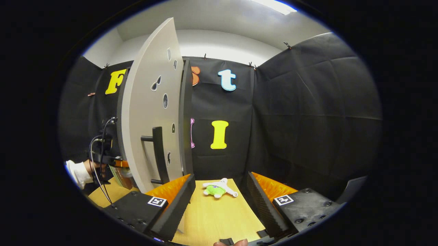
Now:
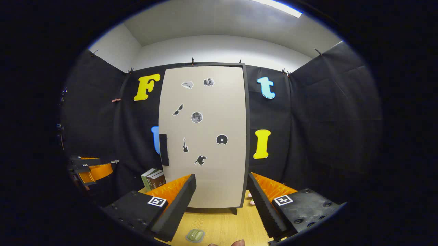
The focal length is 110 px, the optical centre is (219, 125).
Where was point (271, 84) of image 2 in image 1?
[233, 76]
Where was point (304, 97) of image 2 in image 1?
[267, 90]
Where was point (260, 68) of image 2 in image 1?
[225, 62]
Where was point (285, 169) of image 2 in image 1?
[246, 162]
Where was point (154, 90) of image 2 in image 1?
[122, 83]
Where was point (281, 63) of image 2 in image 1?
[249, 57]
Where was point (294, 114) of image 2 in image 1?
[256, 107]
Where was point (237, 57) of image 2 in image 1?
[203, 51]
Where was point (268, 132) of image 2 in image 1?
[226, 123]
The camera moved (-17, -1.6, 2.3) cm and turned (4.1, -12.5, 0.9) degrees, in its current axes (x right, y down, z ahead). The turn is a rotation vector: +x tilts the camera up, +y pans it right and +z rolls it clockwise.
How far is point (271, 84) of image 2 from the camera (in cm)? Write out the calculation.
Match in image 1: (233, 76)
Lens distortion: too large to triangulate
Depth by eye ≈ 92.7 cm
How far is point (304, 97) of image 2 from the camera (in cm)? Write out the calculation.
Match in image 1: (267, 90)
Lens distortion: too large to triangulate
Depth by eye ≈ 71.6 cm
